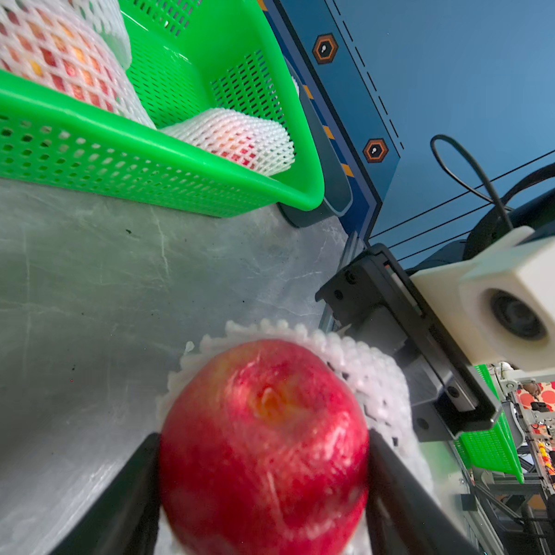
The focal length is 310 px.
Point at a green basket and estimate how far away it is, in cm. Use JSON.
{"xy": [223, 47], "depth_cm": 35.4}
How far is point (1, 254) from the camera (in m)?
0.16
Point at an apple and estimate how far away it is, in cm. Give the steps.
Position in the image: (266, 436)
Opposite edges: (160, 447), (368, 447)
Size in the image = 368 − 160 = 208 px
Actual size ≈ 5.4 cm
Distance = focal length × actual size ÷ size in the image = 310 × 5.4 ÷ 208 = 8.0 cm
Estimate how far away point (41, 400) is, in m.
0.16
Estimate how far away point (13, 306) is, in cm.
16.1
